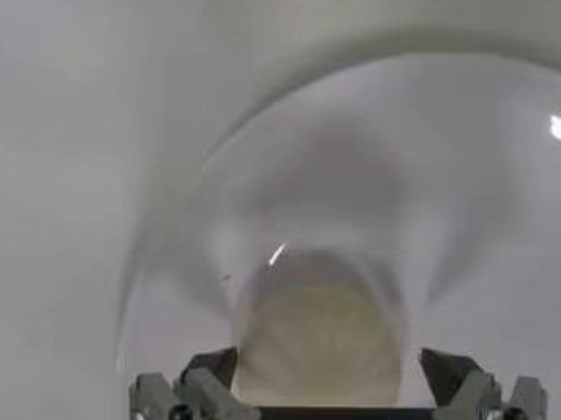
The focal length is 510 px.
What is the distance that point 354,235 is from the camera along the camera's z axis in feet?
0.806

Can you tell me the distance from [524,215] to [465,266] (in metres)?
0.039

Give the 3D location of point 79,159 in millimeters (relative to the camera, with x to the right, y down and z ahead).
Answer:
(-98, -24, 254)

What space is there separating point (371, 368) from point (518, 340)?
76mm

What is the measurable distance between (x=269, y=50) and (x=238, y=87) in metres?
0.024

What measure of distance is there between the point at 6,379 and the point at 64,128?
12.6 centimetres

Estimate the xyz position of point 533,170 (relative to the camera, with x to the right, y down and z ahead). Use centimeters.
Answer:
(12.5, -1.9, 24.3)

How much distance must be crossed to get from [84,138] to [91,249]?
0.055m

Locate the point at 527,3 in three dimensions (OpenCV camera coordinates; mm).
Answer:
(125, -104, 254)

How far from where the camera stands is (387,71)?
0.222 metres

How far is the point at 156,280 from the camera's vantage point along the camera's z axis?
24.6cm

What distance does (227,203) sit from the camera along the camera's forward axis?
0.242 m

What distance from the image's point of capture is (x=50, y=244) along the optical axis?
0.830 feet

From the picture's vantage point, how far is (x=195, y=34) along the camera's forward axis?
0.255 metres

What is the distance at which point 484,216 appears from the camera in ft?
0.806

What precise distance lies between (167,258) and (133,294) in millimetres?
25

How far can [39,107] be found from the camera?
255 millimetres

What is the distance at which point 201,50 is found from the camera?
25.5 cm
